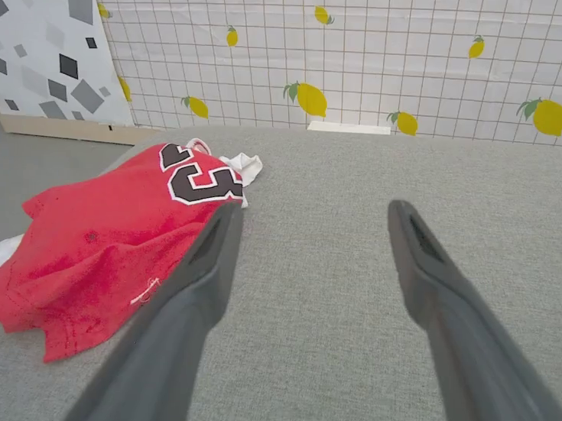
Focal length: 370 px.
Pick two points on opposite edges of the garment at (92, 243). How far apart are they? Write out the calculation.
Physical size ≈ 20.7 cm
Edge pixels: (8, 332), (194, 139)
Size in pixels = √((194 − 8)² + (332 − 139)²) = 268 px
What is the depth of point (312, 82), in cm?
96.0
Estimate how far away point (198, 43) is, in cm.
96.2
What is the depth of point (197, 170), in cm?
30.3
